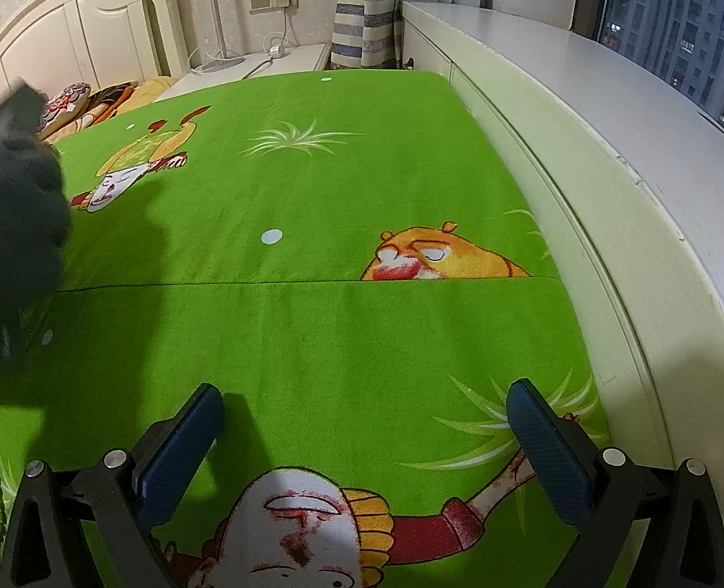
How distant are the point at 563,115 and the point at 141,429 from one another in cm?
22.5

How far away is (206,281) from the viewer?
14.4cm

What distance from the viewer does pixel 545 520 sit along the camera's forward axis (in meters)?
0.08

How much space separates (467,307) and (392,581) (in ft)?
0.35

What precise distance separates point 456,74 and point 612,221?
0.833 ft

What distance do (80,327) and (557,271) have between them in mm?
240

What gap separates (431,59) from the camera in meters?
0.36

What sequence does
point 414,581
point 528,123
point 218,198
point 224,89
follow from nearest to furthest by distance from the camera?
point 414,581 → point 528,123 → point 218,198 → point 224,89

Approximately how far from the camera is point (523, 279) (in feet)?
0.46

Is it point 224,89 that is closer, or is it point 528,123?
point 528,123

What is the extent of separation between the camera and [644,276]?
0.09 meters

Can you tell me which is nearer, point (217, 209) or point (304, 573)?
point (304, 573)

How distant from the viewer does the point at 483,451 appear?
100 mm

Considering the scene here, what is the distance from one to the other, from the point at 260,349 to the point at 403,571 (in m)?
0.10

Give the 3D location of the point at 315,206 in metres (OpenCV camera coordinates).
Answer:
(-0.024, -0.045, 0.171)

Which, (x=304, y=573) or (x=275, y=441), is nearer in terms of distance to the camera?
(x=304, y=573)

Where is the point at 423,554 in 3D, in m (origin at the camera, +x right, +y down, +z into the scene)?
(0.019, 0.081, 0.081)

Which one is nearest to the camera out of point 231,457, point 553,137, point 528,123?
point 231,457

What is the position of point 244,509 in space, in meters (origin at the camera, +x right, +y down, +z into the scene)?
(-0.039, 0.071, 0.090)

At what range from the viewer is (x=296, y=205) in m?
0.17

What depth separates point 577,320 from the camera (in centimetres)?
12.6

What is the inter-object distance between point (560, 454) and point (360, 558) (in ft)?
0.22

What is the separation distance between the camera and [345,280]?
14.2 centimetres
